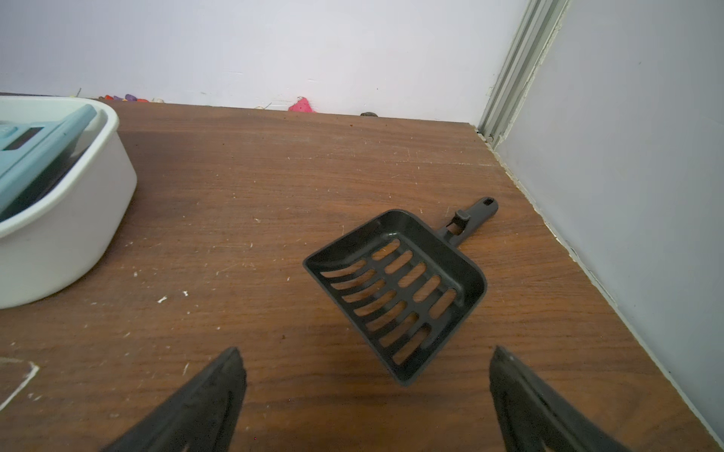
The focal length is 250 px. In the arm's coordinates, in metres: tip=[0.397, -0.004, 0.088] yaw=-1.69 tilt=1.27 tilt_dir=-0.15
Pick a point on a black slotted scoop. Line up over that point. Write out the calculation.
Black slotted scoop: at (393, 272)
Going straight down, the gripper lands at: (350, 414)
Offset right in the picture ≈ 0.031 m
Offset up in the picture ≈ 0.094 m
Picture right, in the arm's axes = (cos(yaw), sin(yaw)) = (cos(-1.69), sin(-1.69)) = (-0.119, -0.993)
Picture up, in the arm's axes = (-sin(yaw), cos(yaw)) = (0.993, -0.119)
Move = offset right × picture right + offset up × picture up = 0.031 × (-0.119, -0.993) + 0.094 × (0.993, -0.119) = (0.090, -0.042) m
Target = tip + move = (0.397, -0.004) + (0.090, -0.042) = (0.487, -0.046) m
Distance to move = √(0.090² + (-0.042)²) = 0.099 m
Lined up to begin with (within 0.02 m)? 0.099 ≥ 0.02, so no
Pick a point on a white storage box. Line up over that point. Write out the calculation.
White storage box: at (91, 201)
Going straight down, the gripper lands at: (350, 414)
Offset right in the picture ≈ -0.187 m
Offset up in the picture ≈ 0.098 m
Picture right, in the arm's axes = (cos(yaw), sin(yaw)) = (cos(-1.69), sin(-1.69)) = (-0.119, -0.993)
Picture up, in the arm's axes = (-sin(yaw), cos(yaw)) = (0.993, -0.119)
Move = offset right × picture right + offset up × picture up = -0.187 × (-0.119, -0.993) + 0.098 × (0.993, -0.119) = (0.120, 0.174) m
Target = tip + move = (0.397, -0.004) + (0.120, 0.174) = (0.517, 0.170) m
Distance to move = √(0.120² + 0.174²) = 0.211 m
Lined up to begin with (within 0.02 m)? 0.211 ≥ 0.02, so no
